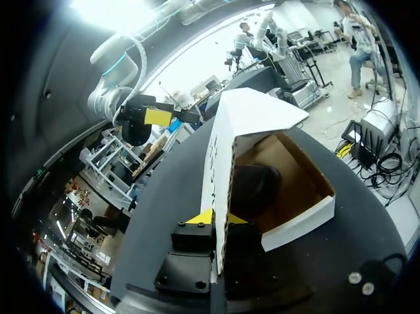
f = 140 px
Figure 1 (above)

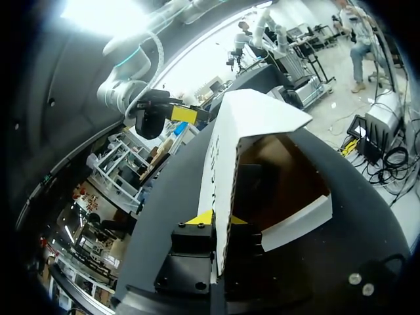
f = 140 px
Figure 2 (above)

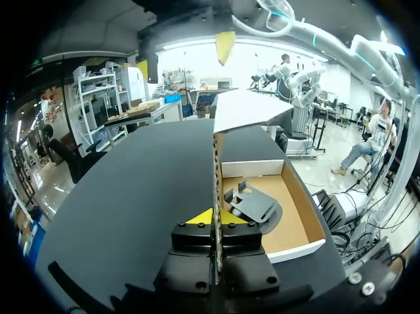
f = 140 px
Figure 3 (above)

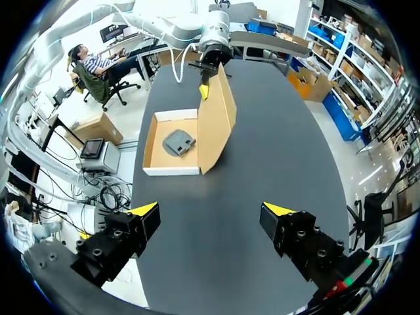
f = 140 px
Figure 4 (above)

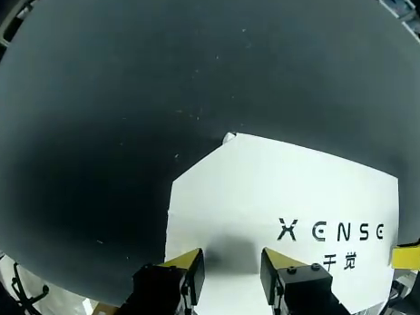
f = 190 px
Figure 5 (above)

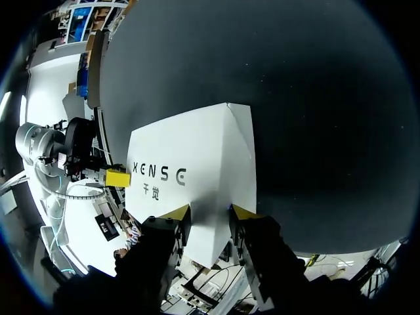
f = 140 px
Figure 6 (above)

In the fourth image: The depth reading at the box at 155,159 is 37.2 centimeters.
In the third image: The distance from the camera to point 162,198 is 27.1 centimeters.
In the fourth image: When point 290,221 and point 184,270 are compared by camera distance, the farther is point 184,270.
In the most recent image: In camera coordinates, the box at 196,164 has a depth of 11.2 centimeters.
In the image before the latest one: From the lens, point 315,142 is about 17.8 centimeters away.
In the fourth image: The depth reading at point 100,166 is 85.9 centimeters.
